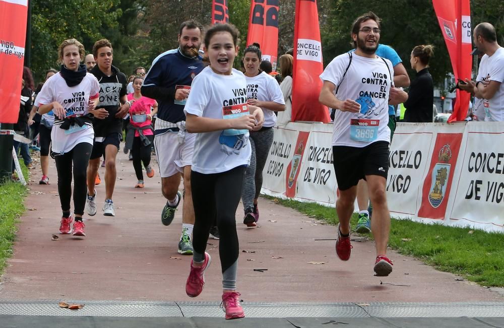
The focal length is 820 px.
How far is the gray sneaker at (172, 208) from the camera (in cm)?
921.9
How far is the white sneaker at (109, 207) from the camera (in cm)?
1076.6
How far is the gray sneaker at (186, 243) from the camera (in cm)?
810.2
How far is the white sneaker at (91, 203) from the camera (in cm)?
1065.6
